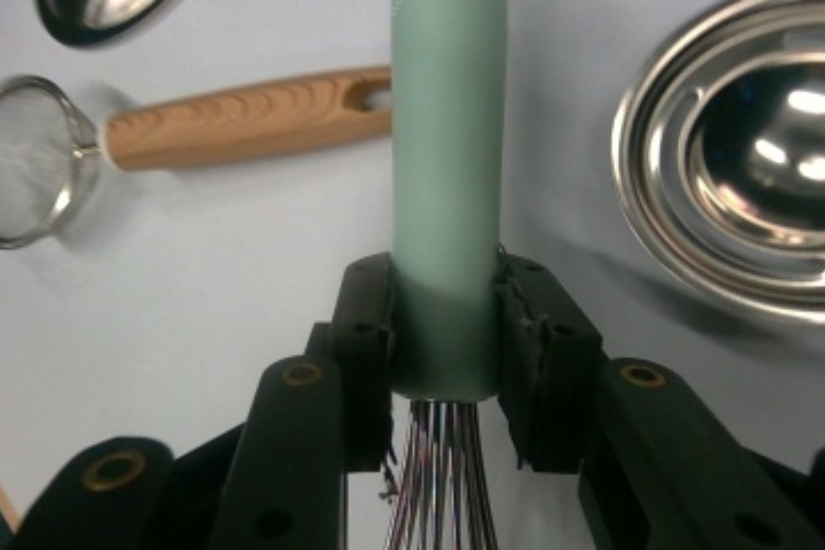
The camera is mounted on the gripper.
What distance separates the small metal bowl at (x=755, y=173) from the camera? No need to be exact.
10 centimeters

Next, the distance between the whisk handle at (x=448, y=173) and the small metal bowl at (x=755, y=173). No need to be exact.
7 centimeters

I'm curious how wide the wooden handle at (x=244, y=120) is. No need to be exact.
2 centimeters

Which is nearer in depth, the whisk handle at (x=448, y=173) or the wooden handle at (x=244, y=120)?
The whisk handle

